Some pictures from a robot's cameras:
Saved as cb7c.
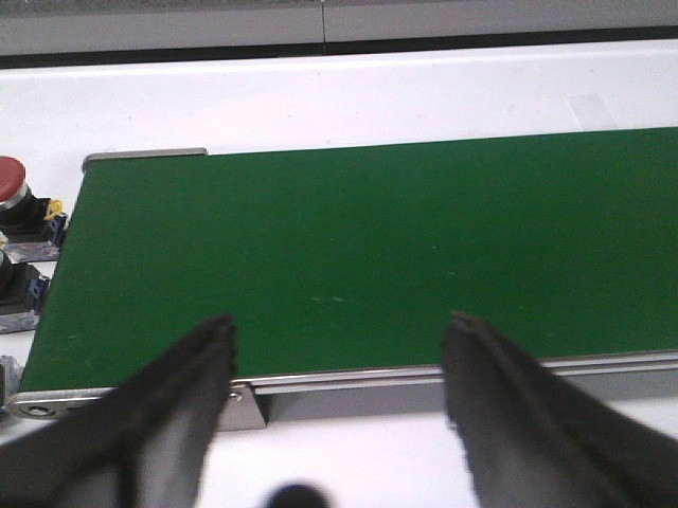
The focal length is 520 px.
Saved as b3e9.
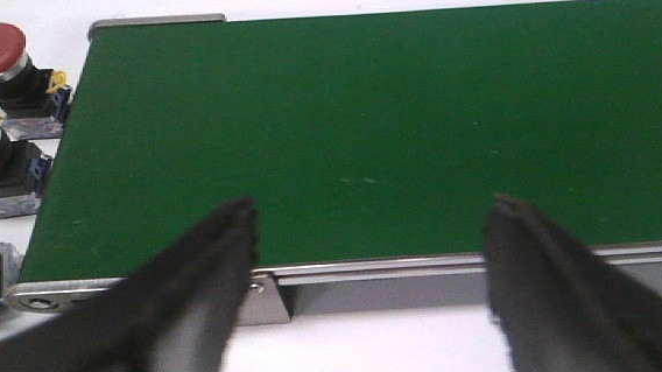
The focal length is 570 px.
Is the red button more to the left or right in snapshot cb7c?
left
